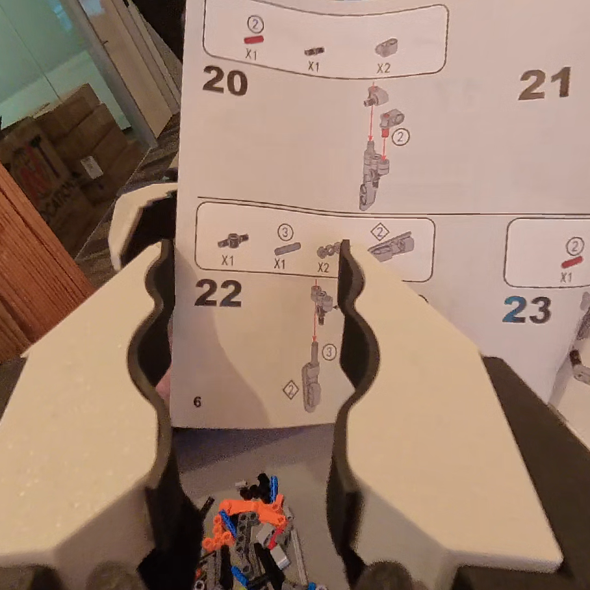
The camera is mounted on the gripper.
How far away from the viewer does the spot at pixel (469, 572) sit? 6.3 cm, roughly.
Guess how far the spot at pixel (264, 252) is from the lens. That's 14.4 cm.
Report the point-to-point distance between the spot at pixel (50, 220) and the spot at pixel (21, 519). Best guess: 337.1 cm.
